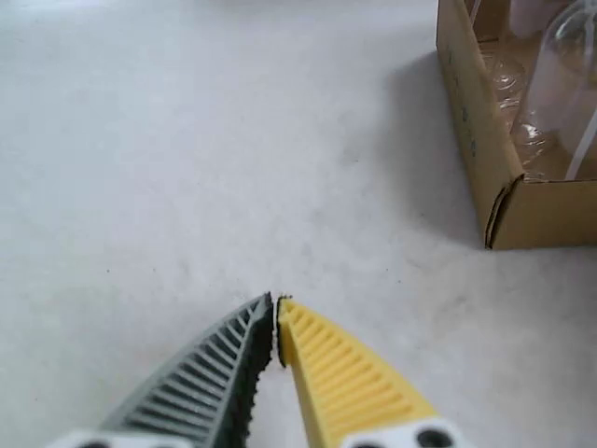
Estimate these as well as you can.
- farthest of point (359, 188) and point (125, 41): point (125, 41)
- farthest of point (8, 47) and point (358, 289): point (8, 47)
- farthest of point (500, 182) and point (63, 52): point (63, 52)
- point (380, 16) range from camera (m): 0.320
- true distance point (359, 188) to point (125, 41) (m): 0.268
